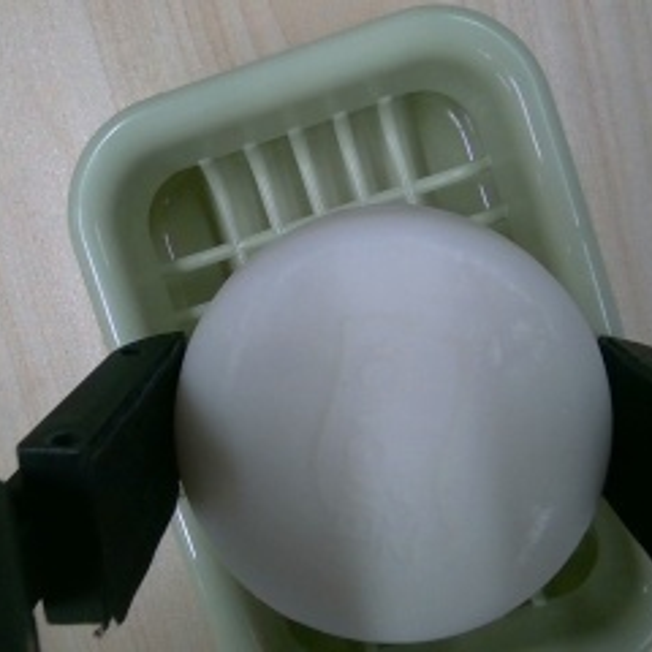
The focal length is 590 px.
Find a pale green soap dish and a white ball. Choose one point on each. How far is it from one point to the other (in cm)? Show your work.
Pale green soap dish: pixel (397, 112), depth ≈ 11.7 cm
White ball: pixel (395, 417), depth ≈ 7.1 cm
Offset in the image plane ≈ 5.4 cm
Depth offset = 11.7 - 7.1 = 4.6 cm
Straight-line distance = √(offset in the image plane² + depth offset²) = √(5.4² + 4.6²) = 7.1 cm
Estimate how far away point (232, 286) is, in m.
0.076
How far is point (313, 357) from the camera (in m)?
0.071
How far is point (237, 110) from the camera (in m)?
0.097
